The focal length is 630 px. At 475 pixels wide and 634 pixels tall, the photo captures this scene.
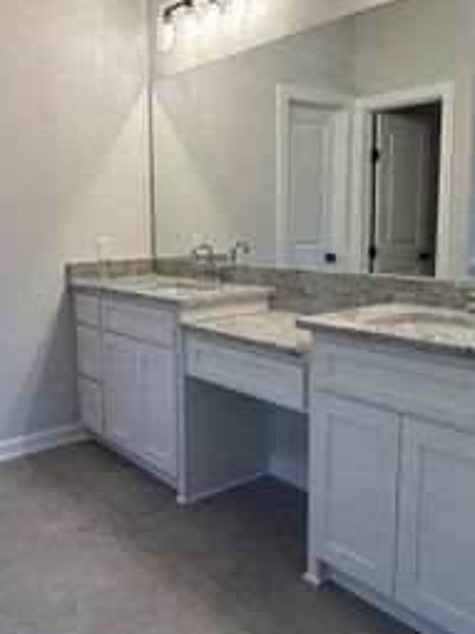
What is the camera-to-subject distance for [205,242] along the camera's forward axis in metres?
3.25

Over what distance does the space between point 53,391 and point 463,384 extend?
226cm

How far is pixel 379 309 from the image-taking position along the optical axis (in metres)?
2.29

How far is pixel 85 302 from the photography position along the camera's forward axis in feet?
10.5

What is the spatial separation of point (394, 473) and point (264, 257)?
4.39ft

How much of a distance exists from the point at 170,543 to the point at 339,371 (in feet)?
3.24

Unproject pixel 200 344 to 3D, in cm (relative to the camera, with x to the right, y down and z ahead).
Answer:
(-16, 11, 253)

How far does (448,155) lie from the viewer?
2.23m

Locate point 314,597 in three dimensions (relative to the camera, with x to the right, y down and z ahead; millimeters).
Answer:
(238, 909, 2103)

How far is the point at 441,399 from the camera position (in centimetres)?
173

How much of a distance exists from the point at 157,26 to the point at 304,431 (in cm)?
224

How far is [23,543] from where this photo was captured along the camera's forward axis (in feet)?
7.73

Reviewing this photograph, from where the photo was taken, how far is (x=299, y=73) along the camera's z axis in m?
2.67

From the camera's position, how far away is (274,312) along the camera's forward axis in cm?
288

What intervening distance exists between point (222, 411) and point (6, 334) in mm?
1183

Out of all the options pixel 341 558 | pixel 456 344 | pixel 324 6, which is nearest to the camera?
pixel 456 344

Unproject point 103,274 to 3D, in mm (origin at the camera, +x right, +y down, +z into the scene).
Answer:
(-746, -234, 3386)

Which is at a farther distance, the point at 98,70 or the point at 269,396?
the point at 98,70

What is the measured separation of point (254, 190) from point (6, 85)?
1.30 m

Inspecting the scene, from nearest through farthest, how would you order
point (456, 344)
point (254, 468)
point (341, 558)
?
point (456, 344) → point (341, 558) → point (254, 468)

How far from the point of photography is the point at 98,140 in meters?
3.29

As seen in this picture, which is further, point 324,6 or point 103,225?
point 103,225

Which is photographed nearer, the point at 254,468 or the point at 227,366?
the point at 227,366
